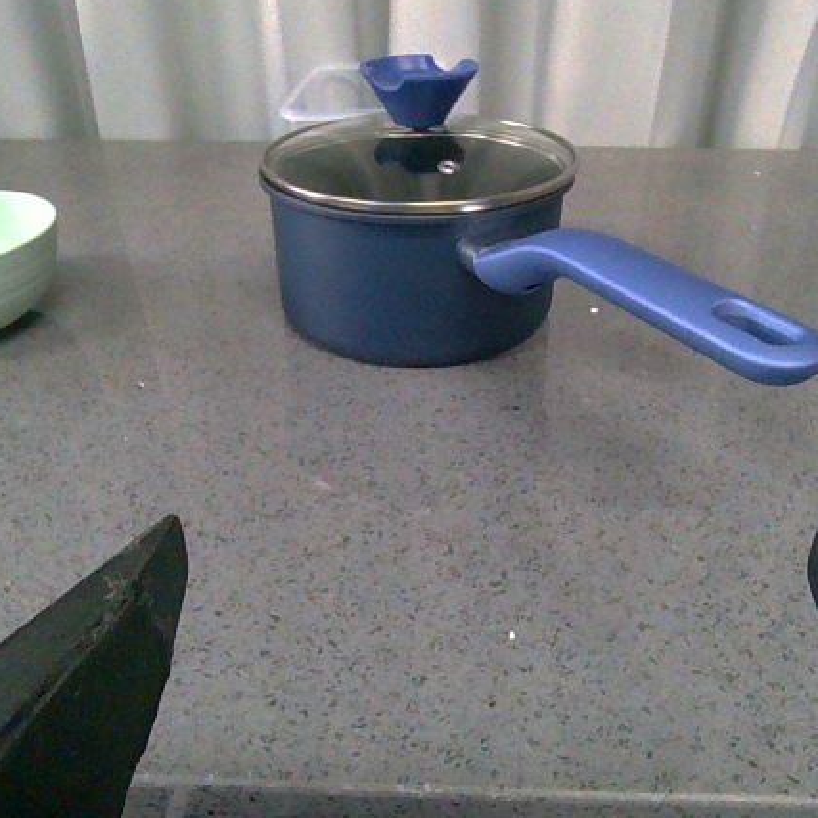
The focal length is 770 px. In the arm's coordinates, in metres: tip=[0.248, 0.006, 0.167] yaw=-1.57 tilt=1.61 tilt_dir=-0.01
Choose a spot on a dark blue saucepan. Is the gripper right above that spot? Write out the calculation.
Dark blue saucepan: pixel (416, 238)
Spot straight below the gripper: below the image
Gap right in the image: about -0.011 m
Gap up in the image: about 0.261 m
Image right, in the arm's axes = (cos(yaw), sin(yaw)) = (cos(-1.57), sin(-1.57)) = (0.001, -1.000)
Image up, in the arm's axes = (-sin(yaw), cos(yaw)) = (1.000, 0.001)
Move = gap right * image right + gap up * image up = -0.011 * (0.001, -1.000) + 0.261 * (1.000, 0.001) = (0.261, 0.011) m
Goal = tip + move = (0.248, 0.006) + (0.261, 0.011) = (0.509, 0.017) m
Length of the move = sqrt(0.261^2 + 0.011^2) = 0.261 m
Lined up (within 0.02 m)? 0.261 >= 0.02, so no
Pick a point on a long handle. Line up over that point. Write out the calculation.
Long handle: pixel (659, 301)
Spot straight below the gripper: below the image
Gap right in the image: about 0.070 m
Gap up in the image: about 0.152 m
Image right, in the arm's axes = (cos(yaw), sin(yaw)) = (cos(-1.57), sin(-1.57)) = (0.001, -1.000)
Image up, in the arm's axes = (-sin(yaw), cos(yaw)) = (1.000, 0.001)
Move = gap right * image right + gap up * image up = 0.070 * (0.001, -1.000) + 0.152 * (1.000, 0.001) = (0.152, -0.070) m
Goal = tip + move = (0.248, 0.006) + (0.152, -0.070) = (0.400, -0.064) m
Length of the move = sqrt(0.152^2 + (-0.070)^2) = 0.167 m
Lined up to begin with (within 0.02 m)? 0.167 >= 0.02, so no
